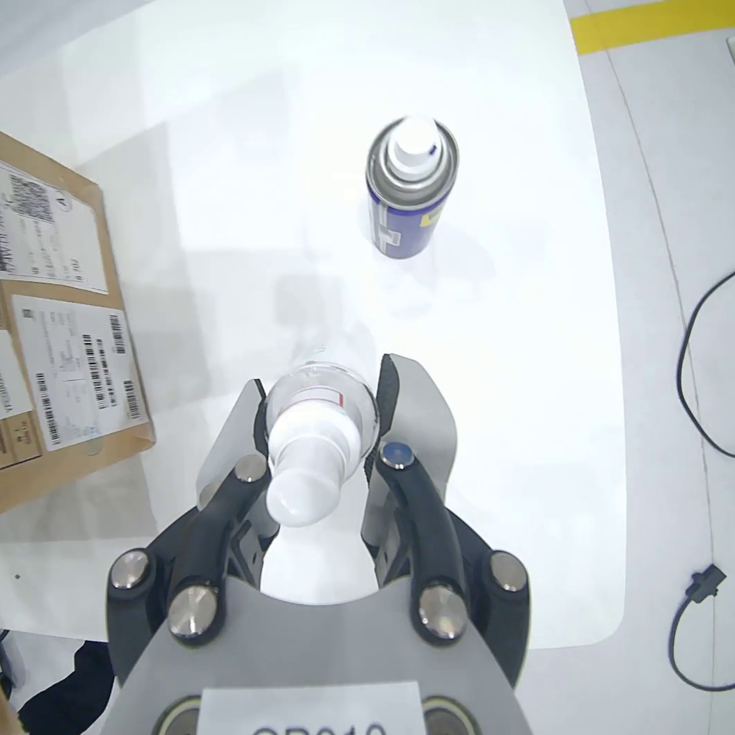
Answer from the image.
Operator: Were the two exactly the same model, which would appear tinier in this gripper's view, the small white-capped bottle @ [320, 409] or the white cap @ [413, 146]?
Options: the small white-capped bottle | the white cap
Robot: the white cap
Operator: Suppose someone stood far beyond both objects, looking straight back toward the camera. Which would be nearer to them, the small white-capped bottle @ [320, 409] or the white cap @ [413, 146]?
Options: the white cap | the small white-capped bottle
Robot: the white cap
